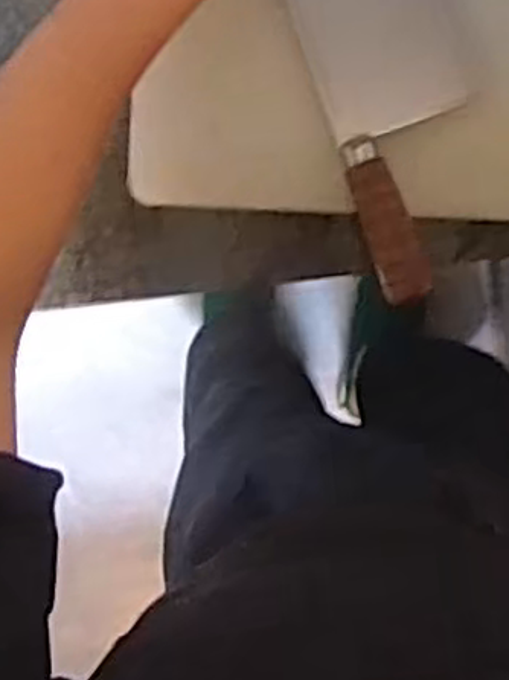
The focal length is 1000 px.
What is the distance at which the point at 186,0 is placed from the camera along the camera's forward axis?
0.481 m

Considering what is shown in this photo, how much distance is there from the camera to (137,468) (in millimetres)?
1647

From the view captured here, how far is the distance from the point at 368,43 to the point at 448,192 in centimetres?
11.0

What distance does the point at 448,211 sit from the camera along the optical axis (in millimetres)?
643

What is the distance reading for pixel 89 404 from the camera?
63.33 inches

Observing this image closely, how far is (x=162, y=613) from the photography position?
0.363 meters

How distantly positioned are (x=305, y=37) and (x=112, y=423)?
1089mm

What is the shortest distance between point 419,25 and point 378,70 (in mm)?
39

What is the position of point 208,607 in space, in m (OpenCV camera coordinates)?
(-0.016, 0.091, 0.352)

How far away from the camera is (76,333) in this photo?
5.130 ft

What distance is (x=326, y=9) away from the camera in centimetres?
61.2

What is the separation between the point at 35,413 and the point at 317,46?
3.562 ft

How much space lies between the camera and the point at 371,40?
61.7cm

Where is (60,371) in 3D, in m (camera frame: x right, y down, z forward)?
(-0.302, 0.046, 1.578)

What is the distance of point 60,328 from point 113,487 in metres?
0.280

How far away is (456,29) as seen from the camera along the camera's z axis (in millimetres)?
617

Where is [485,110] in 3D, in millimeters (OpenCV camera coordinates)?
(149, -148, 629)

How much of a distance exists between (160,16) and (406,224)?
0.714ft
